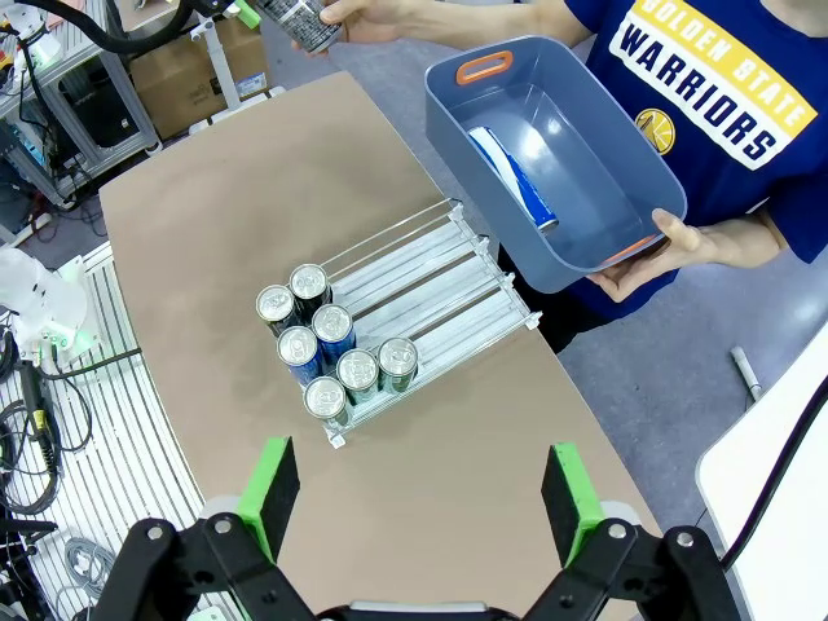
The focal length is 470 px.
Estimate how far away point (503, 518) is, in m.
0.651
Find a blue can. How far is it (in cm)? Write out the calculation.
Pixel: (298, 346)
Edges: (286, 364), (316, 343)
Size in pixels = √((316 − 286)² + (364 − 343)²) = 37 px
Real size ≈ 4.6 cm
Depth = focal length × real size ÷ size in pixels = 470 × 4.6 ÷ 37 = 58.4 cm
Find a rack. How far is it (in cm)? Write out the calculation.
Pixel: (423, 281)
Edges: (354, 246), (435, 378)
Size in pixels = √((435 − 354)² + (378 − 246)²) = 155 px
Real size ≈ 26.0 cm
Depth = focal length × real size ÷ size in pixels = 470 × 26.0 ÷ 155 = 78.8 cm
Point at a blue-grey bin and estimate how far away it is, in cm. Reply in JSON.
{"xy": [593, 167], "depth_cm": 53.1}
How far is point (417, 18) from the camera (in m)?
0.505
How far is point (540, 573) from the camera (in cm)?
62.6
